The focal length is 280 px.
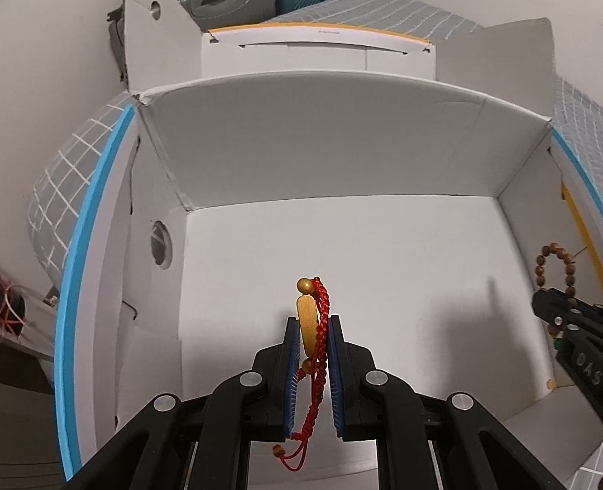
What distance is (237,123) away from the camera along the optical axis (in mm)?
165

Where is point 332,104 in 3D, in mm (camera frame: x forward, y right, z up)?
(161, 19, 89)

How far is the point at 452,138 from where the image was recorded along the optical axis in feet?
0.61

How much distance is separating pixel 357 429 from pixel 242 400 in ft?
0.10

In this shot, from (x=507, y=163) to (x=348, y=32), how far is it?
0.898 feet

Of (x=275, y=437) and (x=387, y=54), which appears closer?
(x=275, y=437)

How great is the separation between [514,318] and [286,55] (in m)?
0.40

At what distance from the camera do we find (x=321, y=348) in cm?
10.4

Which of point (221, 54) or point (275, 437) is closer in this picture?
point (275, 437)

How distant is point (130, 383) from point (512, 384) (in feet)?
0.90

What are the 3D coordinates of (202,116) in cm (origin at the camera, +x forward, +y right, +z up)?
(15.4, -6.3, 8.1)

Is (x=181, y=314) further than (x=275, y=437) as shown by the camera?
Yes

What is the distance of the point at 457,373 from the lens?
6.72 inches

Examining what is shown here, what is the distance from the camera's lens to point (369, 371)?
0.07 meters

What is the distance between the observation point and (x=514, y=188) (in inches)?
8.93

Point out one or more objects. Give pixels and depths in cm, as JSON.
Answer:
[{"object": "white box", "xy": [336, 144], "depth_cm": 19.0}]

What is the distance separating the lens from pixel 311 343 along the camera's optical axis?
0.11 metres

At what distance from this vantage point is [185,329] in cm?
18.4
